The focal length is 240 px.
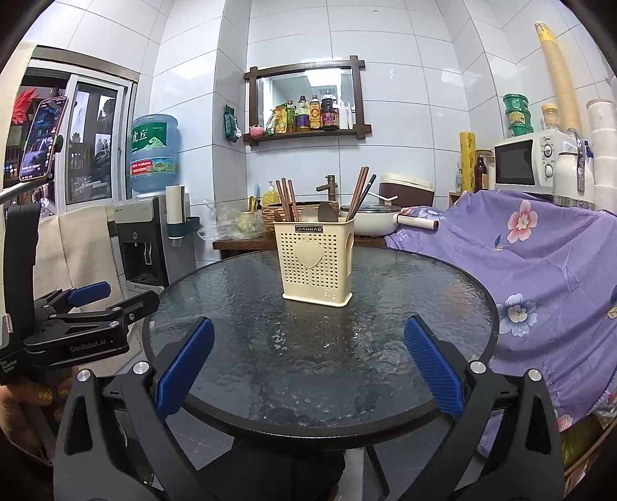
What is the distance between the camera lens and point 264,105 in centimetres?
133.1

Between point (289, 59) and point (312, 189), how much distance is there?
37.14 inches

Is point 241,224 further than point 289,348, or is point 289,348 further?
point 241,224

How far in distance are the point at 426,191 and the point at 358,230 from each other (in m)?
0.453

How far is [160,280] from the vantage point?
0.953 meters

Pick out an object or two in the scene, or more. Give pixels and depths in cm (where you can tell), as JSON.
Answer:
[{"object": "cream perforated utensil holder", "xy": [314, 266], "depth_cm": 42.9}, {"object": "round glass table", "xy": [269, 370]}, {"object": "water dispenser", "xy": [142, 239]}]

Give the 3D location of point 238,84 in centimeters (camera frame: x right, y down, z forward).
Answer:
(-44.3, -104.2, 119.1)

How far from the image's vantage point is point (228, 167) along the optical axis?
47.87 inches

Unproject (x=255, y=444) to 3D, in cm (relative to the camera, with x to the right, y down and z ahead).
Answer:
(-5.4, 19.8, 17.5)

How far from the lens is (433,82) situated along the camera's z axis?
1.096 m

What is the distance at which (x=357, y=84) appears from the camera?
1.171m

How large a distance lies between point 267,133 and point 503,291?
1.366 metres

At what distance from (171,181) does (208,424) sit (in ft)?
3.718

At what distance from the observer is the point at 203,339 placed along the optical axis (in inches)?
4.05

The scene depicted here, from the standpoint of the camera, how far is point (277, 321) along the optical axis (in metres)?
0.389

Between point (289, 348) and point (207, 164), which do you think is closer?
point (289, 348)

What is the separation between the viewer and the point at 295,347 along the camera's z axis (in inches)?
12.49
